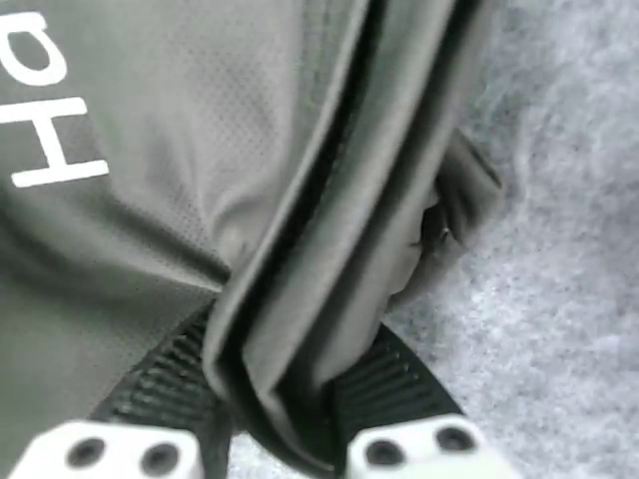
> Check whether the black shirt @ (200,150) lies at a greater depth than the spot at (46,459). Return JSON.
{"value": true}
> how far is the black shirt @ (200,150) from the spot at (86,98) in real life
Measure in millimeters. Roughly is fine. Return JSON.
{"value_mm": 26}
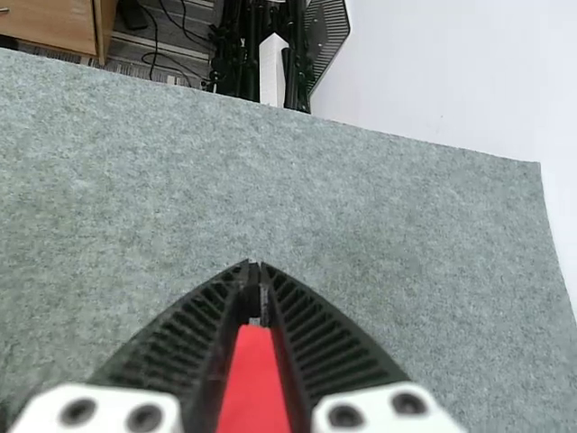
> Check whether the wooden cabinet @ (50,27) lies at a greater depth than the spot at (473,368). Return JSON.
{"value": true}
> how far is the wooden cabinet @ (50,27) from the spot at (82,18) in real life
Measure in millimeters. Roughly is fine. Return JSON.
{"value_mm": 90}
